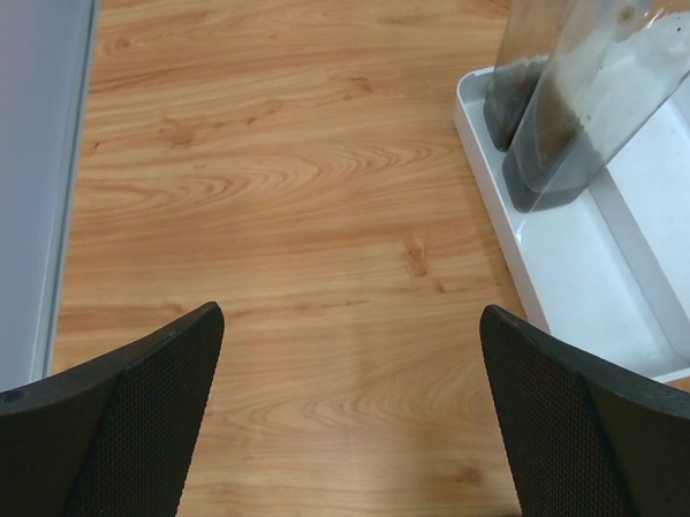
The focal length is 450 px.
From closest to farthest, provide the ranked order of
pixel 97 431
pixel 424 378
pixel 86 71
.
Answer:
pixel 97 431 < pixel 424 378 < pixel 86 71

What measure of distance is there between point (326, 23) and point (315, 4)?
0.030 m

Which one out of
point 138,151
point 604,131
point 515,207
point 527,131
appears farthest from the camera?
point 138,151

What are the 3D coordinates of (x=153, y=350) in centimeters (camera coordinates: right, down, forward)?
(-4.3, 2.1, 10.2)

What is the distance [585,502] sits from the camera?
0.082 meters

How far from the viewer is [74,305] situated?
0.404m

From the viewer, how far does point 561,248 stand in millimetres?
360

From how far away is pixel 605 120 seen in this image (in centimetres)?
24.5

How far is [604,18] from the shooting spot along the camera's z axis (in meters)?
0.207

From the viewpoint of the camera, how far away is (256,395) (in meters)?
0.361

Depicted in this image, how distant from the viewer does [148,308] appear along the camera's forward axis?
1.295ft

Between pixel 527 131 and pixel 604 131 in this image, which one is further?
pixel 527 131

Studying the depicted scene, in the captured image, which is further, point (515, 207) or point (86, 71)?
point (86, 71)

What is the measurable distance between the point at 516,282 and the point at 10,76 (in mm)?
518

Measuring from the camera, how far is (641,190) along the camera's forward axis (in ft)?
1.187

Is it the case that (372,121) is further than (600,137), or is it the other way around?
(372,121)

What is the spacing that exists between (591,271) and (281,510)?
30.2cm

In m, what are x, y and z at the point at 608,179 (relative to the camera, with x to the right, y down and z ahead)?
(0.204, -0.061, 0.339)

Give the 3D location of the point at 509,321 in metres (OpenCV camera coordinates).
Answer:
(0.046, 0.018, 0.124)

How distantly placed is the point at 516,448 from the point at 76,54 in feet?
2.067

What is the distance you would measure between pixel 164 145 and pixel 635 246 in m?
0.426

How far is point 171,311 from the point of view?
391 millimetres

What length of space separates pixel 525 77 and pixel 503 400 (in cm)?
25.5
